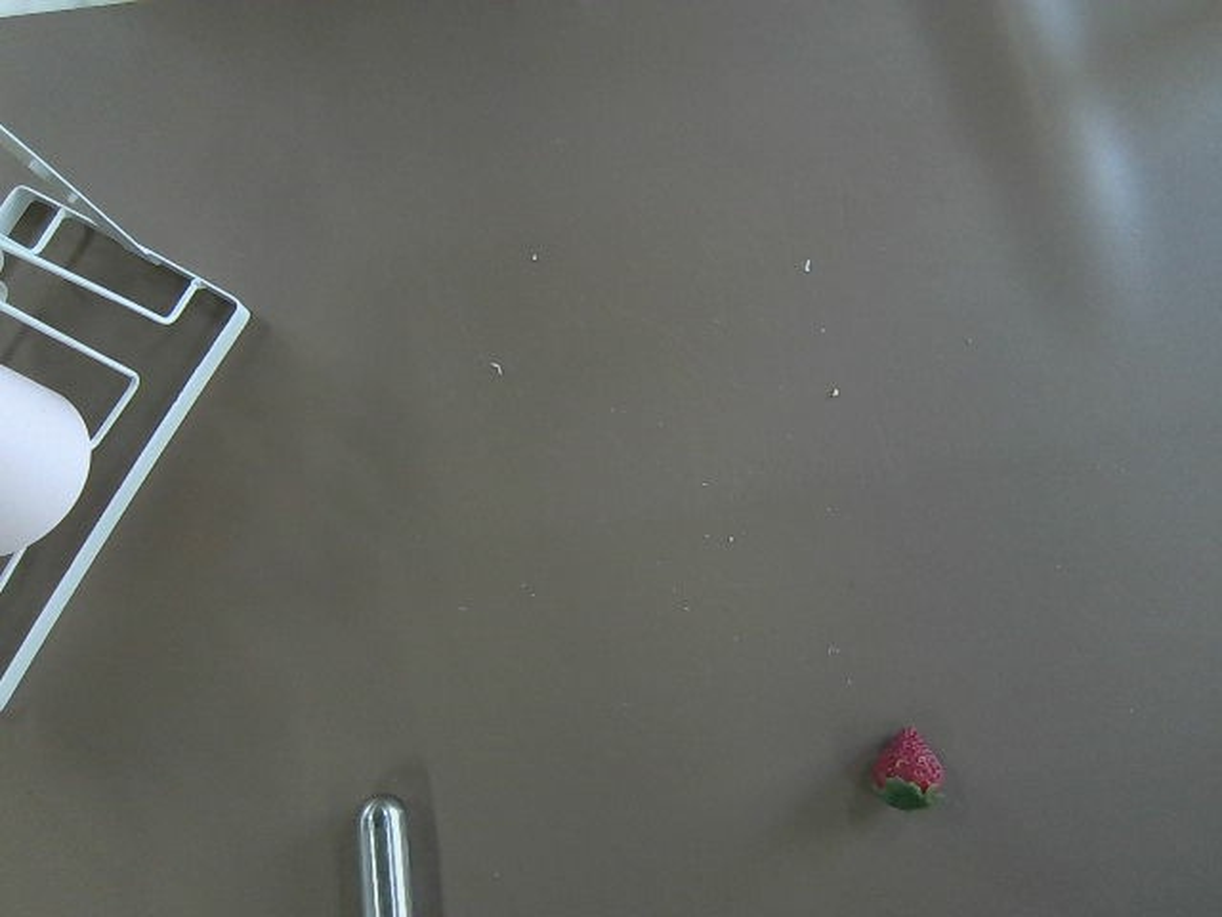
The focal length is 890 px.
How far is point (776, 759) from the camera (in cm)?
43.5
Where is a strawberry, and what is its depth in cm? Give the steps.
Pixel: (905, 778)
Edges: (884, 799), (931, 751)
Apparent span = √((931 - 884)² + (799 - 751)²) = 67 px
Real span ≈ 3.2 cm
Distance = focal length × real span / apparent span = 890 × 3.2 / 67 = 42.5 cm
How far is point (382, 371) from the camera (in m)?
0.45
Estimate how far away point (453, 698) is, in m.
0.43
